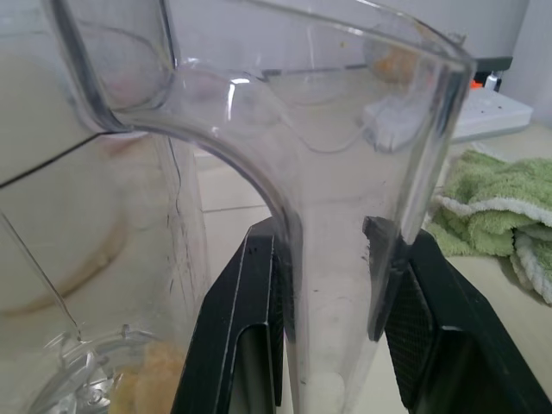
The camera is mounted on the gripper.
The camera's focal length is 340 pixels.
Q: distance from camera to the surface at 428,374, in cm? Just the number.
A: 6.2
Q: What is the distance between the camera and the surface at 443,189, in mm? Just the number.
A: 251
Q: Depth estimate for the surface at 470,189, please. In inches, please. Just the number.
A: 9.8
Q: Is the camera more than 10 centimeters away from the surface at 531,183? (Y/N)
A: Y.
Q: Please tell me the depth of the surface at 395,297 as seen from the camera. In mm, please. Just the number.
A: 72
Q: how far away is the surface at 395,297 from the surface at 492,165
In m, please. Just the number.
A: 0.267
